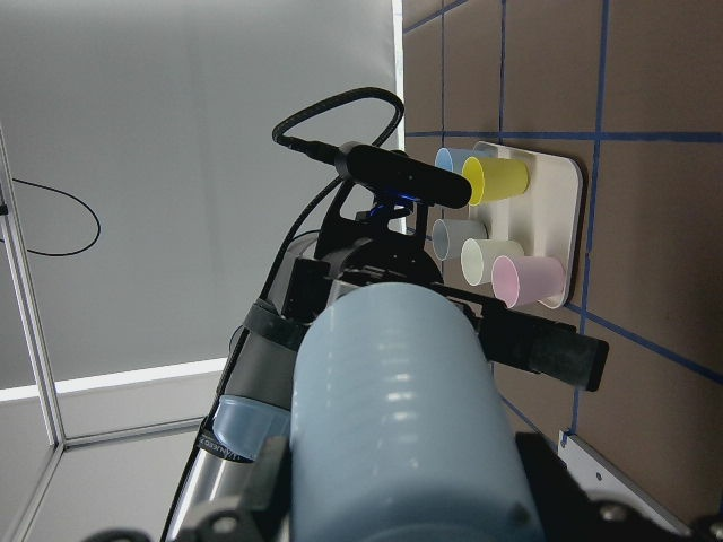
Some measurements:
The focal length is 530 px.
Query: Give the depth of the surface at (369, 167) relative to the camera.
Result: 32 cm.
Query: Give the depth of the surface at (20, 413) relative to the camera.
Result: 159 cm.
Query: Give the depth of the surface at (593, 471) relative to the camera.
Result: 73 cm.
